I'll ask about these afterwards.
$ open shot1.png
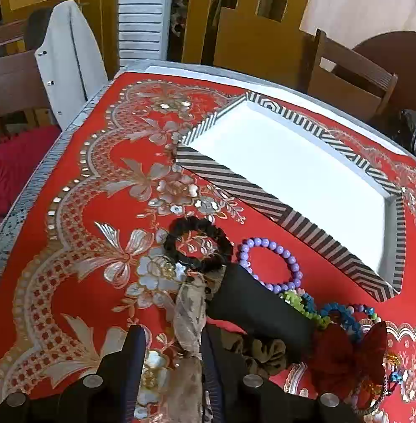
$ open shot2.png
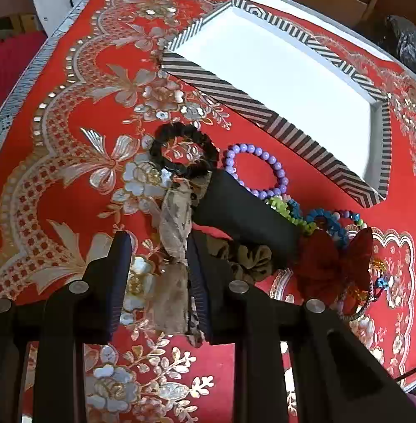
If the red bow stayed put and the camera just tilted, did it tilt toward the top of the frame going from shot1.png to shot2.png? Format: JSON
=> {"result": "no"}
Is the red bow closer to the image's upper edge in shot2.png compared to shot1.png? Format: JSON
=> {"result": "yes"}
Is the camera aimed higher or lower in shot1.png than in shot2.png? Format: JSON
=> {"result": "higher"}
